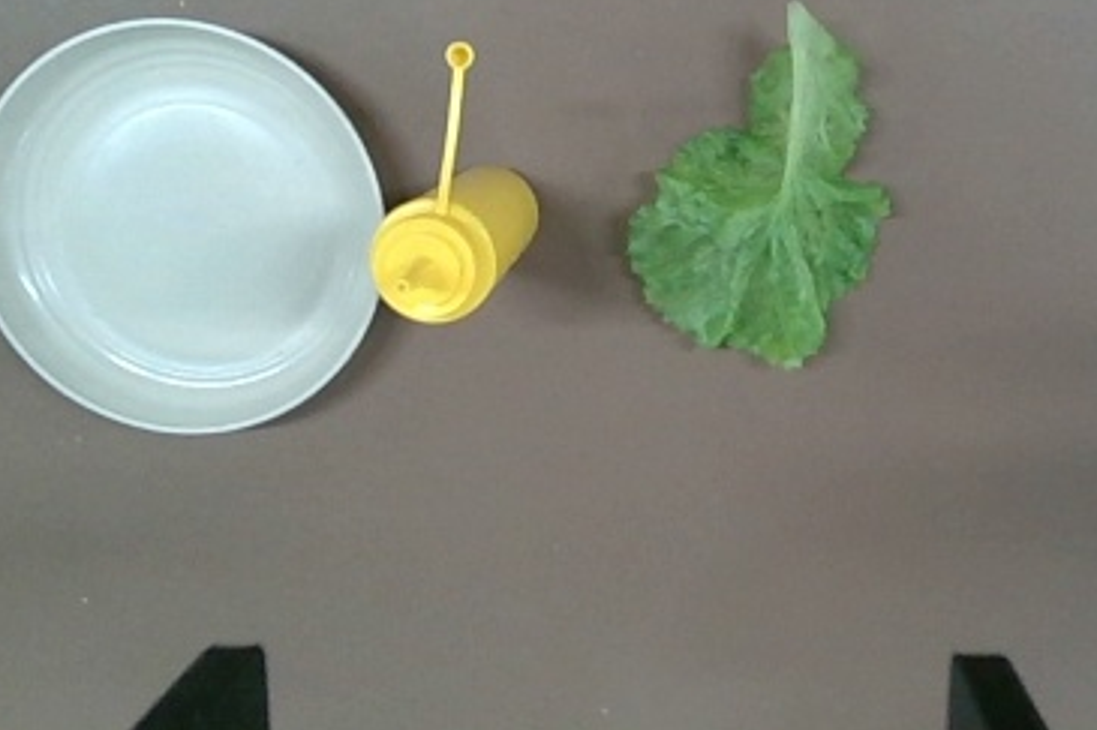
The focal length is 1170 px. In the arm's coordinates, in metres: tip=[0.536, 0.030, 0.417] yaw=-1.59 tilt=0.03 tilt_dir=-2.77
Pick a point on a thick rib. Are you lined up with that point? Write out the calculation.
Thick rib: pixel (791, 151)
Spot straight below the gripper: (656, 263)
Offset right in the picture ≈ 0.064 m
Offset up in the picture ≈ 0.054 m
Picture right, in the arm's axes = (cos(yaw), sin(yaw)) = (cos(-1.59), sin(-1.59)) = (-0.019, -1.000)
Picture up, in the arm's axes = (-sin(yaw), cos(yaw)) = (1.000, -0.019)
Move = offset right × picture right + offset up × picture up = 0.064 × (-0.019, -1.000) + 0.054 × (1.000, -0.019) = (0.053, -0.065) m
Target = tip + move = (0.536, 0.030) + (0.053, -0.065) = (0.589, -0.035) m
Distance to move = √(0.053² + (-0.065)²) = 0.084 m
Lined up (within 0.02 m)? 0.084 ≥ 0.02, so no
